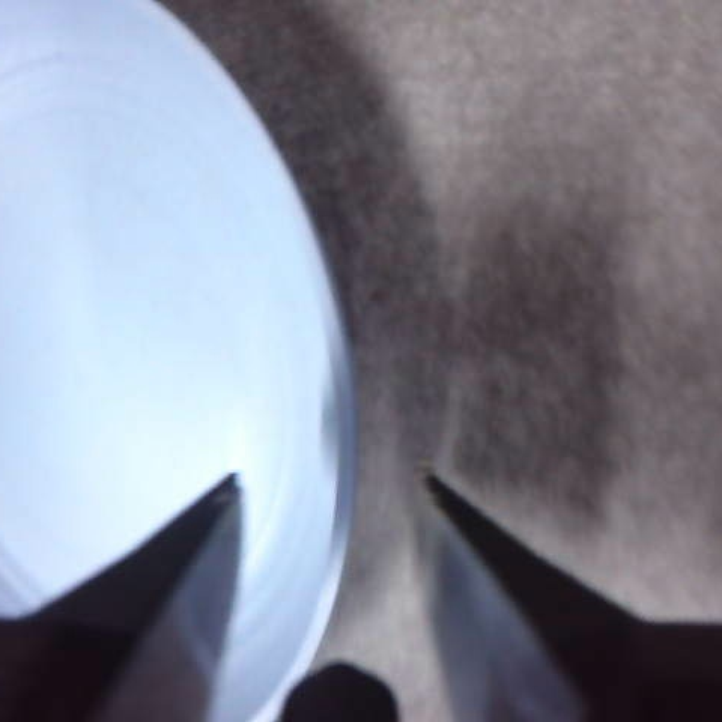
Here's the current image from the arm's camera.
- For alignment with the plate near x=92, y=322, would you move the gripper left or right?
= left
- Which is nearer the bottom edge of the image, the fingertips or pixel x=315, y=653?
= pixel x=315, y=653
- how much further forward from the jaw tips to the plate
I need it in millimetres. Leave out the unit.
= 67
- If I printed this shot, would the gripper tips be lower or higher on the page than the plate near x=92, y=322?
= lower
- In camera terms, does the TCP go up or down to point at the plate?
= up
